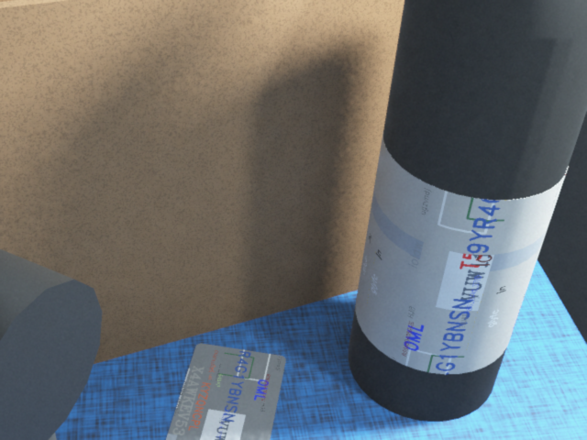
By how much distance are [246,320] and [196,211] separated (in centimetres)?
9.9

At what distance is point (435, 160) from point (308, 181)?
0.114 m

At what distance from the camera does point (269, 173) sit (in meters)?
0.442

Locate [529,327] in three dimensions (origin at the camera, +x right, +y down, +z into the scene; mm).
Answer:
(149, 68, 520)

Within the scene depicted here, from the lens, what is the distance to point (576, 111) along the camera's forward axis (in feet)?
1.131

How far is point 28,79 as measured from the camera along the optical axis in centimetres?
35.2

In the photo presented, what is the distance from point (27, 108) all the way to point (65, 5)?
0.164 ft

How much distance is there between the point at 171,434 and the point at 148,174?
140mm

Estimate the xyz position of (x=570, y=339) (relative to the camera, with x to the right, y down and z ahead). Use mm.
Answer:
(173, 75, 514)

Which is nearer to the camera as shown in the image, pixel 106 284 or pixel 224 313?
pixel 106 284

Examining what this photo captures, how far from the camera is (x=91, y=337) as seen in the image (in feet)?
0.881

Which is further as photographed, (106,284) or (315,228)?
(315,228)

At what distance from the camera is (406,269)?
39.9 cm

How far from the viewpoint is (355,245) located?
508 millimetres

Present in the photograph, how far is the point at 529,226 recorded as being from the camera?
0.378 meters

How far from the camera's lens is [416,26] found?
338 mm

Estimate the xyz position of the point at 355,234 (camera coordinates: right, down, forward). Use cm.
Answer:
(3.8, 0.9, 50.2)

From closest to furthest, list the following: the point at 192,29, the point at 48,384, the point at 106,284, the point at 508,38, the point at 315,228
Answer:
the point at 48,384
the point at 508,38
the point at 192,29
the point at 106,284
the point at 315,228

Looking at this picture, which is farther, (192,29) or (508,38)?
(192,29)

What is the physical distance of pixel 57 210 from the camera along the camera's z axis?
1.306 ft

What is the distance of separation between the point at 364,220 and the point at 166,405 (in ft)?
0.520

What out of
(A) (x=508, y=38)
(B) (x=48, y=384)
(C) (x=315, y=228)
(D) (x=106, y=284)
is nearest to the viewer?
(B) (x=48, y=384)

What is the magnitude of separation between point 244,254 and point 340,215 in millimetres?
62
